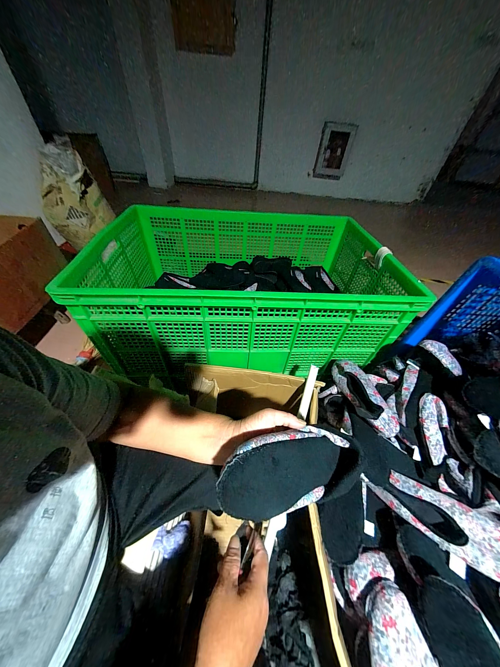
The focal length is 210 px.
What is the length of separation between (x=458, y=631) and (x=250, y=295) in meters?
0.68

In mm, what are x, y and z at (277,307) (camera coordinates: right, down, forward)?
(78, -72, 599)

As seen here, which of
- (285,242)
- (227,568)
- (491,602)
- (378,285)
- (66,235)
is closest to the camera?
(227,568)

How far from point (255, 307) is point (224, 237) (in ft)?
2.15

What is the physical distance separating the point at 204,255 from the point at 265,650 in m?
1.32

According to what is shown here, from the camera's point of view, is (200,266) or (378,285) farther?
(200,266)

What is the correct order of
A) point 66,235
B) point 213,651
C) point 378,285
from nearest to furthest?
point 213,651
point 378,285
point 66,235

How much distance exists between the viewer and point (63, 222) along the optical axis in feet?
4.05

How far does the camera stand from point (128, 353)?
28.01 inches

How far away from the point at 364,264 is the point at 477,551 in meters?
0.89

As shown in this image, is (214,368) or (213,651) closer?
(213,651)

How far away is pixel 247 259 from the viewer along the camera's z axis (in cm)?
118.1

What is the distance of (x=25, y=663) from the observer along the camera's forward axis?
0.19m

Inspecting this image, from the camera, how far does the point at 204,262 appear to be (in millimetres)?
1154

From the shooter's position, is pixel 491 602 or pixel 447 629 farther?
pixel 491 602

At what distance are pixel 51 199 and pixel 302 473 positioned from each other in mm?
1773

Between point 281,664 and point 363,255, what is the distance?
1213mm

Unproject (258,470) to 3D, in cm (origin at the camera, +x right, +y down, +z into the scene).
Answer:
(1.0, 16.2, 25.4)

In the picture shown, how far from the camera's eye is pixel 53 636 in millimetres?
216

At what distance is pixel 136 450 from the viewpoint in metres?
0.36

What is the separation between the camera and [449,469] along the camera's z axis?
511 mm

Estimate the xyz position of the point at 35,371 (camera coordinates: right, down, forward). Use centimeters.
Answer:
(-22.5, 3.9, 22.6)

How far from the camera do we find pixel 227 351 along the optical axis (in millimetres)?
725
